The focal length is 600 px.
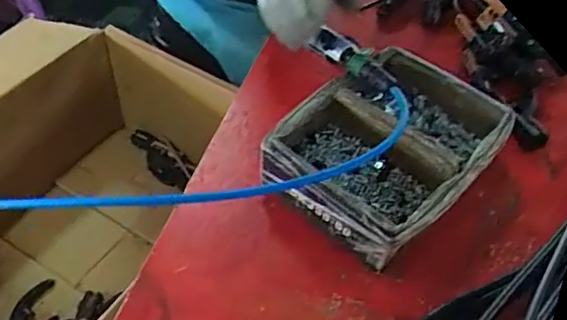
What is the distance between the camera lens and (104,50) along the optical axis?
38.52 inches

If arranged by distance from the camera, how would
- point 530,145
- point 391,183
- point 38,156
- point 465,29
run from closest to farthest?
point 391,183
point 530,145
point 465,29
point 38,156

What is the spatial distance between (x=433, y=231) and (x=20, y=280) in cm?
61.5

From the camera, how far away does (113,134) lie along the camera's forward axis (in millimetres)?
1085

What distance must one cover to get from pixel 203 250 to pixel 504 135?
14.09 inches

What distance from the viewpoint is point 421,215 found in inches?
22.81

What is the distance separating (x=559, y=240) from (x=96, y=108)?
2.558 feet

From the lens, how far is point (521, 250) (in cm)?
63.5

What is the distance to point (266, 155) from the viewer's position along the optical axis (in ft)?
2.053

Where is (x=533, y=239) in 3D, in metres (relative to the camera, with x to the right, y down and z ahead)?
(0.267, 0.085, 0.642)

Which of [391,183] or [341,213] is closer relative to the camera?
[341,213]

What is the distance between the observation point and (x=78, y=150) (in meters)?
1.091

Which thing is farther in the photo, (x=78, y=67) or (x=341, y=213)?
(x=78, y=67)

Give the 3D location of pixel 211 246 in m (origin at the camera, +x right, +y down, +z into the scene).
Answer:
(-0.074, 0.089, 0.622)

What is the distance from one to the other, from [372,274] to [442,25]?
0.455m

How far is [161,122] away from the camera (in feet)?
3.406

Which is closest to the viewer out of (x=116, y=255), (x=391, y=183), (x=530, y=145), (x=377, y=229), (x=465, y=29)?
(x=377, y=229)

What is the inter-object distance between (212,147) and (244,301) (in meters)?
0.206

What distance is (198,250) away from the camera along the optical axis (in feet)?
2.031

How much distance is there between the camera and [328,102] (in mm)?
696

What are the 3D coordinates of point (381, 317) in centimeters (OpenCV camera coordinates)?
(9.4, 15.1, 57.7)

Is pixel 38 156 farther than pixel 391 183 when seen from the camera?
Yes

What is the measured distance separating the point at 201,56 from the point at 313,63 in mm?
329
